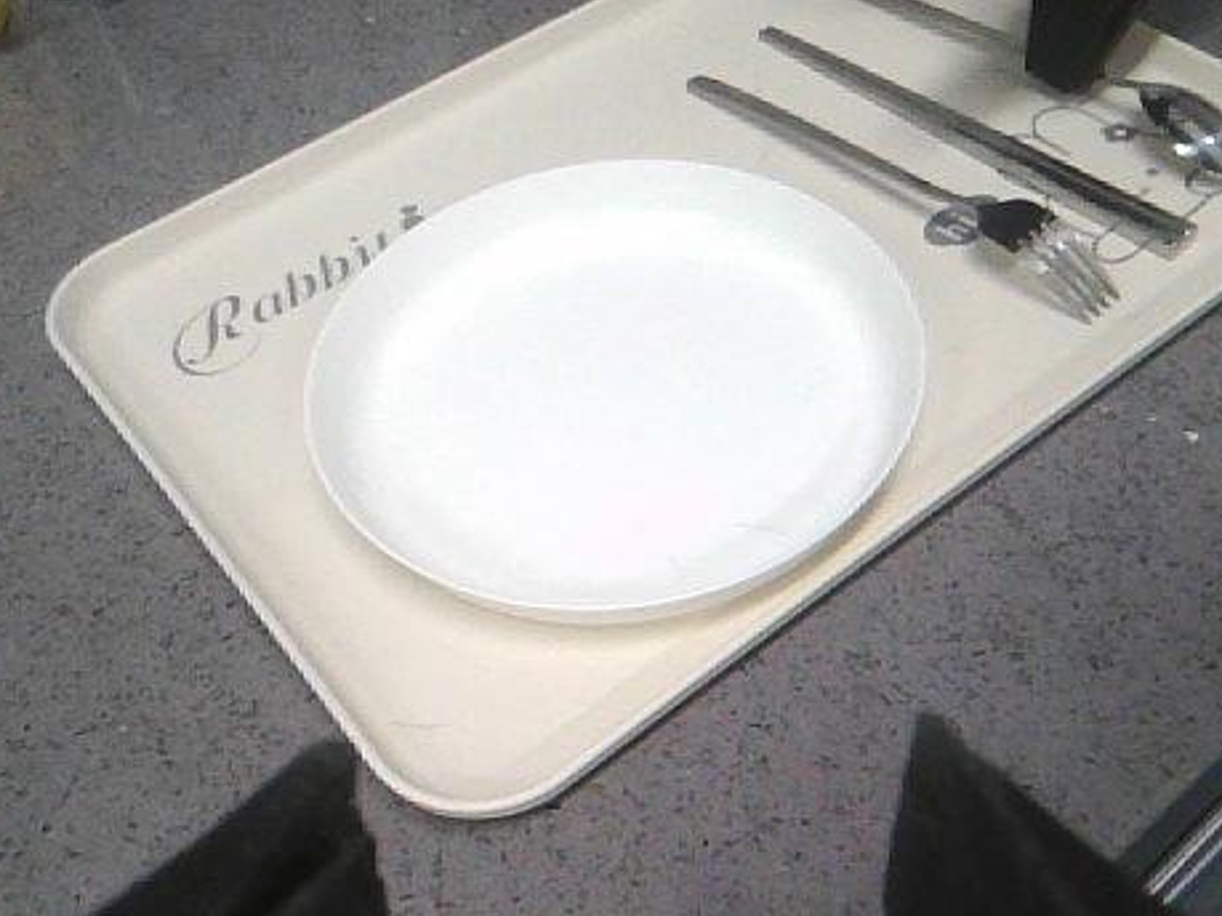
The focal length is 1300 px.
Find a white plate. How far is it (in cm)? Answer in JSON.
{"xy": [618, 384], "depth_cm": 40.0}
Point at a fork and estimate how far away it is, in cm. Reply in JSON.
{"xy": [1020, 225], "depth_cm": 41.1}
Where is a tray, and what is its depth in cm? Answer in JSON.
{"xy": [475, 709], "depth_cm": 33.8}
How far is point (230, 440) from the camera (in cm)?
40.4
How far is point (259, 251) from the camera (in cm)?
45.8
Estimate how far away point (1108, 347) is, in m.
0.396
